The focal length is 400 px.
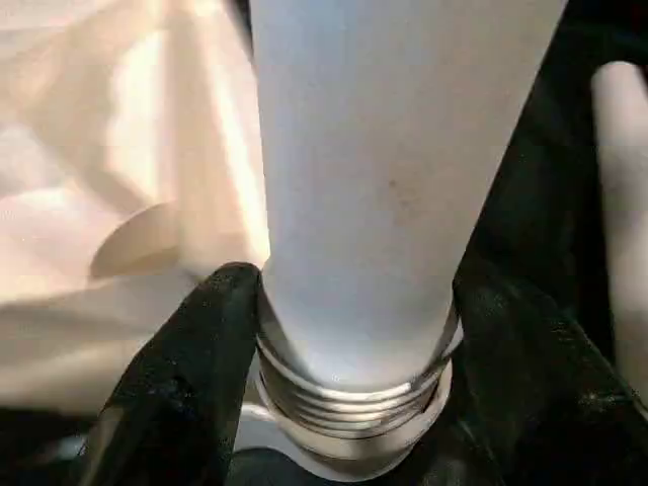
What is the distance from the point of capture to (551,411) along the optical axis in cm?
6.3

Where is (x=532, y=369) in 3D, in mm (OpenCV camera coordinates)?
(35, 21, 67)

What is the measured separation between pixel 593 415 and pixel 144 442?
0.208 feet

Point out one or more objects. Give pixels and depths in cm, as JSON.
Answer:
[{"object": "corner socket", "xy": [349, 430], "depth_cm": 9.4}]

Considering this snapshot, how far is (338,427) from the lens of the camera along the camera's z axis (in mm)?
94

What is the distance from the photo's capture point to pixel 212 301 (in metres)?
0.08

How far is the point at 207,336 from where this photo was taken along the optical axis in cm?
7.0

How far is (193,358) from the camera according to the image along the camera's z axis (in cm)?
6.5

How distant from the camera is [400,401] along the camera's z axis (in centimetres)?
9.1

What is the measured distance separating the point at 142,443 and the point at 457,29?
0.212 feet

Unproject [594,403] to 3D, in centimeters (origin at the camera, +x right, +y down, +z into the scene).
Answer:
(3.9, 2.3, 5.7)

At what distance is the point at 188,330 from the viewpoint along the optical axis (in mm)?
72

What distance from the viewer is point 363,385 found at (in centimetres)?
8.7
